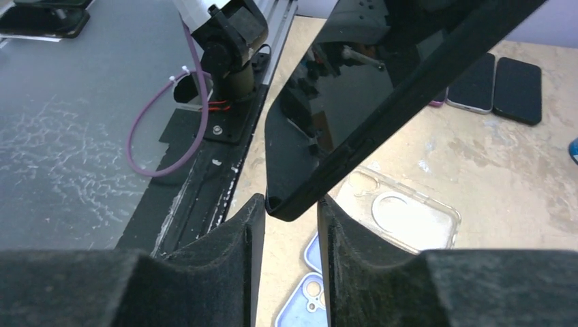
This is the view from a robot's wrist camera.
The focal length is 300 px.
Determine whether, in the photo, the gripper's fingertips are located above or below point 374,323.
above
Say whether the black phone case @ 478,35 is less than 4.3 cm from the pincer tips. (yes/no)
no
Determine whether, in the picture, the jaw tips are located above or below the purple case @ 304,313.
above
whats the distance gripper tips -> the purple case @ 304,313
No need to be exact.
21 cm
